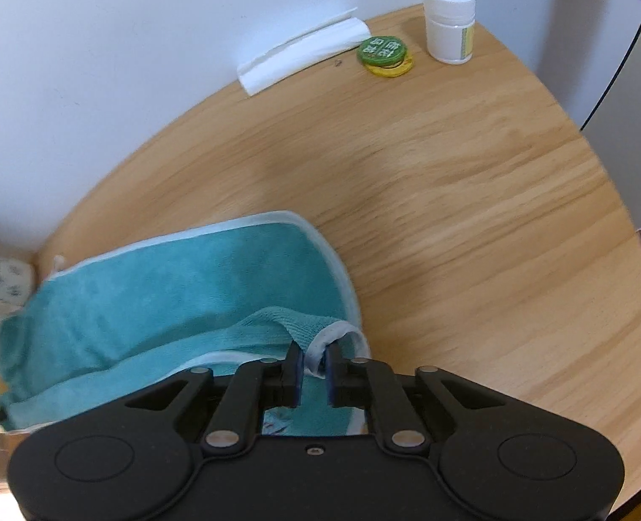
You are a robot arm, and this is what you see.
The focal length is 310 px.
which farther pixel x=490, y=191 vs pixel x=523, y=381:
Pixel x=490, y=191.
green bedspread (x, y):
Not in frame.
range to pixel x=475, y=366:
0.16 meters.
